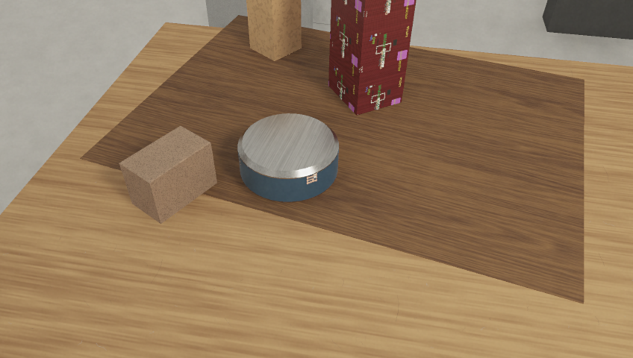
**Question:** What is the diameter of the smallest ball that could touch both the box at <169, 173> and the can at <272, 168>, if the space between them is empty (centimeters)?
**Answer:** 2 centimetres

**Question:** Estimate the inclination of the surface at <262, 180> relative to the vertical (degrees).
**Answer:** 0°

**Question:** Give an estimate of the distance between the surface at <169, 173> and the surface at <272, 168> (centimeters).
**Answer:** 8 centimetres

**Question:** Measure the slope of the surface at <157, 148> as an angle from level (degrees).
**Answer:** 0°

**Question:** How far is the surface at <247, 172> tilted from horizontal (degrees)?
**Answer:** 90°

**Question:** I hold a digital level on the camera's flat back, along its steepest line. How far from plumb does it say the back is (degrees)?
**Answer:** 43°

